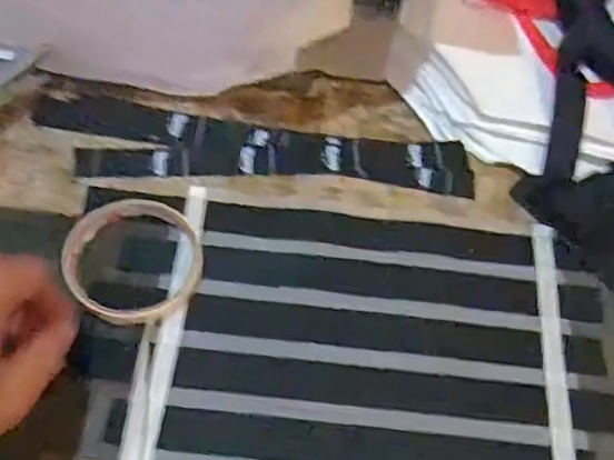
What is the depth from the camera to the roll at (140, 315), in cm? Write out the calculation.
Opposite edges: (59, 259), (203, 259)
True span across the view ~ 9.2 cm
Span in the image = 203 - 59 = 144 px
Focal length ~ 640 px
Depth = focal length * true span / span in the image = 640 * 9.2 / 144 = 40.9 cm
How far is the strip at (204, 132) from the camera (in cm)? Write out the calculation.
Opposite edges: (44, 119), (467, 176)
True span across the view ~ 31.1 cm
Span in the image = sqrt((467 - 44)**2 + (176 - 119)**2) = 427 px
Depth = focal length * true span / span in the image = 640 * 31.1 / 427 = 46.6 cm
